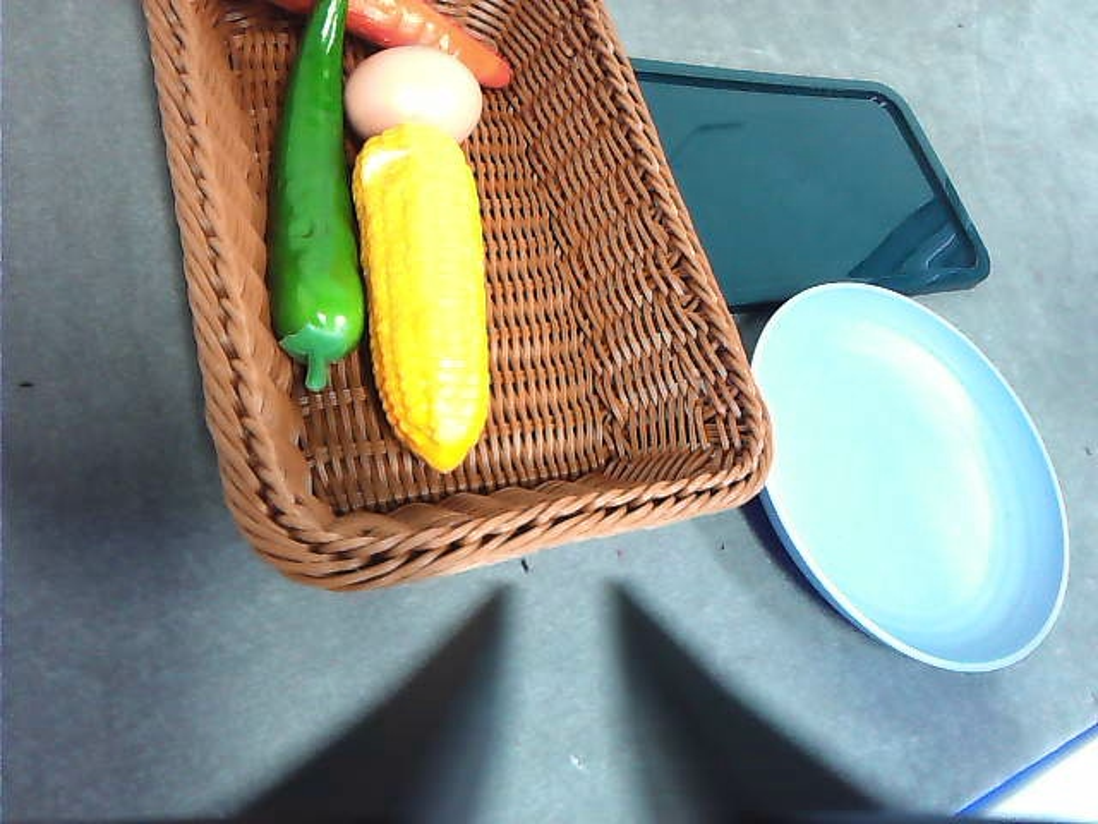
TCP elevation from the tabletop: 174 millimetres
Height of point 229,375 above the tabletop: 66 millimetres
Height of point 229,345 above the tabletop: 65 millimetres
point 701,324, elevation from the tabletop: 57 millimetres
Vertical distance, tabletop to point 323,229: 45 millimetres
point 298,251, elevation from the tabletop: 47 millimetres
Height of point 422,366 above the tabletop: 49 millimetres
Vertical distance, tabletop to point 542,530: 61 millimetres
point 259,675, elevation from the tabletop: 0 millimetres
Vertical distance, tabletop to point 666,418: 33 millimetres
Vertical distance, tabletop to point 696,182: 0 millimetres
